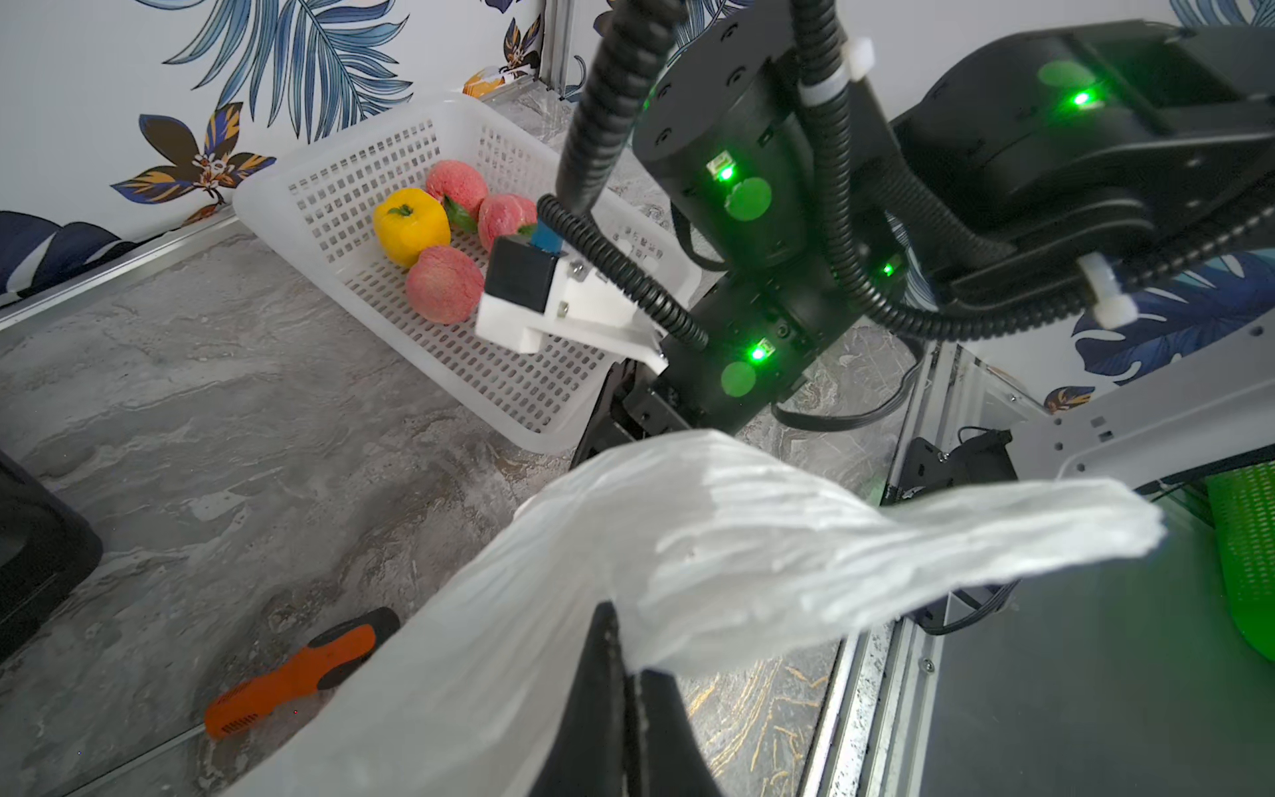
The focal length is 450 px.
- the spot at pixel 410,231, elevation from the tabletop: 5.8 cm
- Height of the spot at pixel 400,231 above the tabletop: 5.8 cm
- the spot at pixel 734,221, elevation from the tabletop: 31.5 cm
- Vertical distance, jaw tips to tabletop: 30.4 cm
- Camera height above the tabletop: 40.8 cm
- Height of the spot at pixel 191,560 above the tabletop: 0.0 cm
